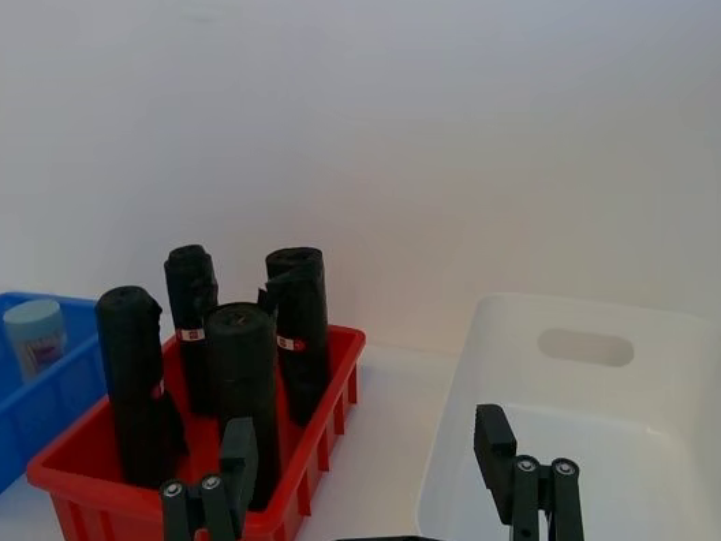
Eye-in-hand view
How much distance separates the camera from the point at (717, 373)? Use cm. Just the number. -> 40.3
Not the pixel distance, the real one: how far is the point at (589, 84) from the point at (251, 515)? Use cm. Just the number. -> 42.7
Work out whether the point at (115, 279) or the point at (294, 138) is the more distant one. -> point at (115, 279)
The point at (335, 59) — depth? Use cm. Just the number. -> 51.4
